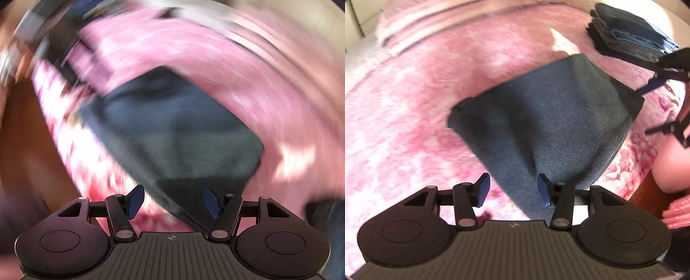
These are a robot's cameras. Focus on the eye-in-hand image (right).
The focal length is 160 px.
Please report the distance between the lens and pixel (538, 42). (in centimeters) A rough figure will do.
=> 39 centimeters
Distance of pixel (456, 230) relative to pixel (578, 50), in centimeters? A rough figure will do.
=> 48 centimeters
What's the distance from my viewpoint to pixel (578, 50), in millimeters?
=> 380 millimeters
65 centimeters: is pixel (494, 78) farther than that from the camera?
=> no
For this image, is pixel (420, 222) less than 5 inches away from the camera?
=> yes
